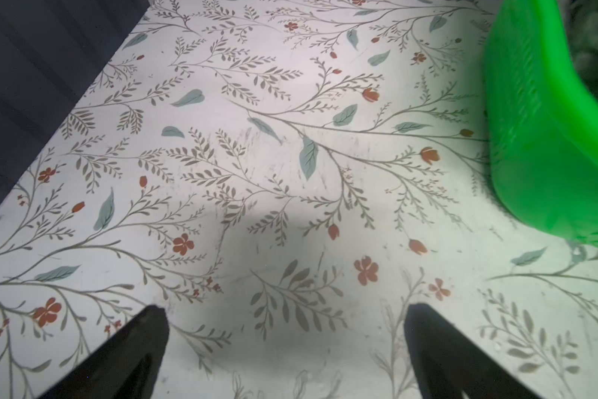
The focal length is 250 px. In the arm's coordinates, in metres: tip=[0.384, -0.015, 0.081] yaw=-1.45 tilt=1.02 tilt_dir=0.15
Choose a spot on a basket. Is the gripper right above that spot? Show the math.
Basket: pixel (566, 158)
Spot straight below the gripper: (288, 325)
Offset right in the picture ~ 0.137 m
Offset up in the picture ~ 0.063 m
Picture right, in the arm's axes = (cos(yaw), sin(yaw)) = (cos(-1.45), sin(-1.45)) = (0.121, -0.993)
Picture up, in the arm's axes = (-sin(yaw), cos(yaw)) = (0.993, 0.121)
Move = offset right * picture right + offset up * picture up = 0.137 * (0.121, -0.993) + 0.063 * (0.993, 0.121) = (0.079, -0.128) m
Goal = tip + move = (0.384, -0.015) + (0.079, -0.128) = (0.463, -0.143) m
Length of the move = sqrt(0.079**2 + (-0.128)**2) = 0.150 m
Lined up (within 0.02 m)? 0.150 >= 0.02, so no
